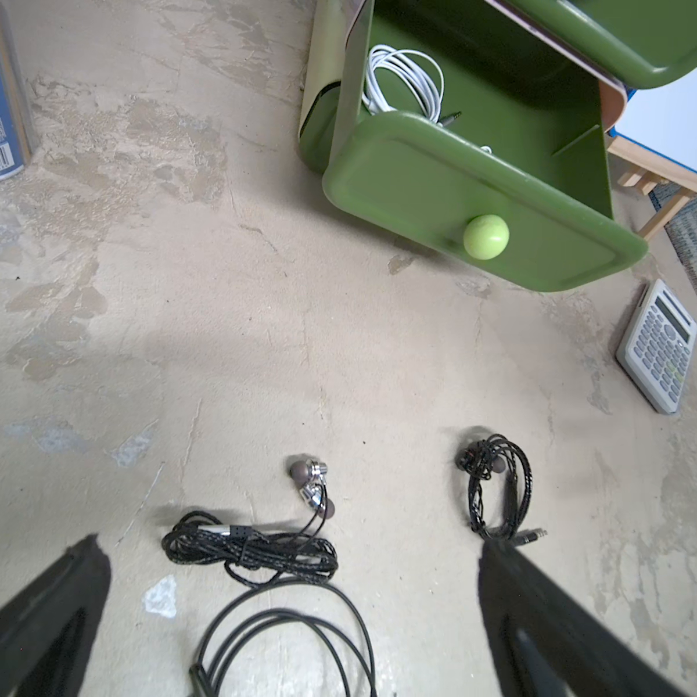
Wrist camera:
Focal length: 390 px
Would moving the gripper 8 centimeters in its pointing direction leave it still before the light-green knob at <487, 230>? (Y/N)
Y

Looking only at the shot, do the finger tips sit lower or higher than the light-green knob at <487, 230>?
lower

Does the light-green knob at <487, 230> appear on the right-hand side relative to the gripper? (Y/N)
Y

